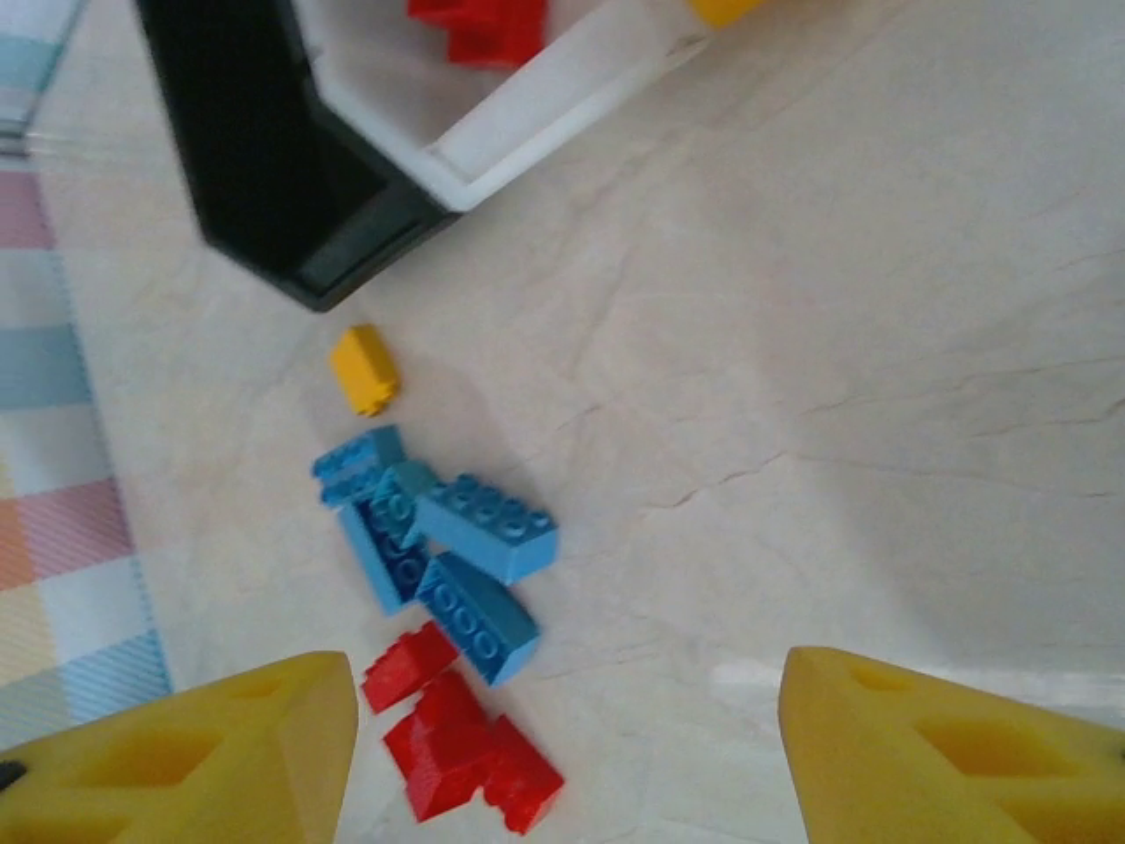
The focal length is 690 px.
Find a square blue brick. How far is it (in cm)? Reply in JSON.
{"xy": [479, 614], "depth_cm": 33.9}
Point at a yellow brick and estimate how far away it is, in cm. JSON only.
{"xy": [361, 361], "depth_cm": 36.8}
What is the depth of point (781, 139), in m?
0.225
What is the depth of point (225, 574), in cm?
56.8
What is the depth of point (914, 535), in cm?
21.9
